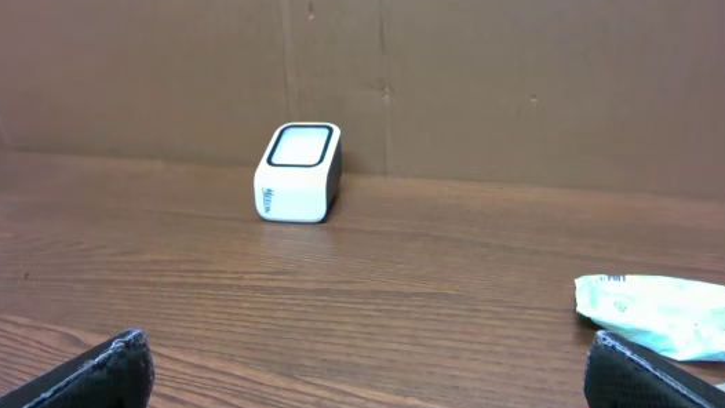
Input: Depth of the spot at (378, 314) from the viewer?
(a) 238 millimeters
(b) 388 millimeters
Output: b
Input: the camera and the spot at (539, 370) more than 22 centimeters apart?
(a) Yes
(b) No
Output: a
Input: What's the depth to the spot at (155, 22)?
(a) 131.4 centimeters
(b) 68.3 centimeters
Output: b
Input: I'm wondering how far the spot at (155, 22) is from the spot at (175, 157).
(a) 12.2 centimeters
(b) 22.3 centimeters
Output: b
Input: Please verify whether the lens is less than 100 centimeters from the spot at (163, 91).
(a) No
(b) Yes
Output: b
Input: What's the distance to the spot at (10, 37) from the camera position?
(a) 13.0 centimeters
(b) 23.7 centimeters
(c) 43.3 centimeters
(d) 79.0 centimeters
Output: d
